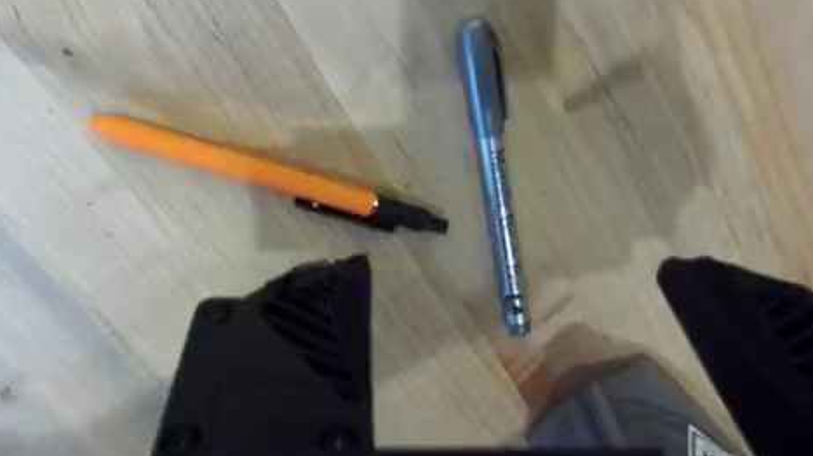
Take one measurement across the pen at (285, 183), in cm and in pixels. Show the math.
Actual span ~ 14.5 cm
Edges: (89, 124), (445, 231)
Span in pixels = sqrt((445 - 89)**2 + (231 - 124)**2) = 372 px
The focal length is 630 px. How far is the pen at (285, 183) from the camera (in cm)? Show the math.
Depth = focal length * actual span / span in pixels = 630 * 14.5 / 372 = 24.6 cm
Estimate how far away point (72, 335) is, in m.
0.280
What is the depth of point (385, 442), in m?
0.321
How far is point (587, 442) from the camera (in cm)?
27.8
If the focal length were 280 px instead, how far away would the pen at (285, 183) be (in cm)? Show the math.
Depth = focal length * actual span / span in pixels = 280 * 14.5 / 372 = 10.9 cm
